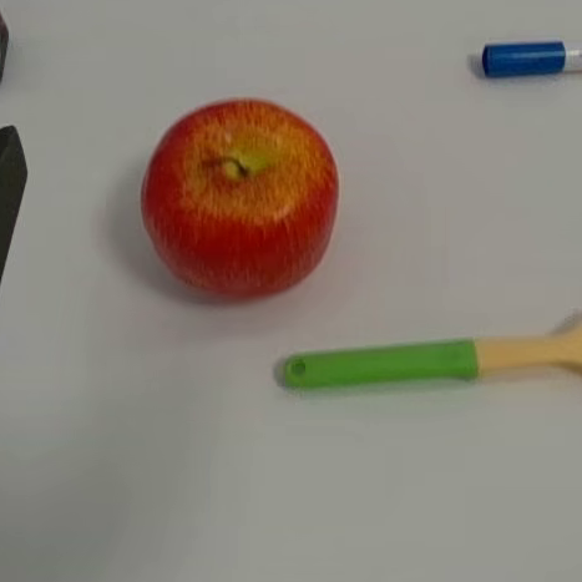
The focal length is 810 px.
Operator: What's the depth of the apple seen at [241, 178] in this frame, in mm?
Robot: About 302 mm.
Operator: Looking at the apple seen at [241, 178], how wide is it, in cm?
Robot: Somewhere near 7.4 cm.
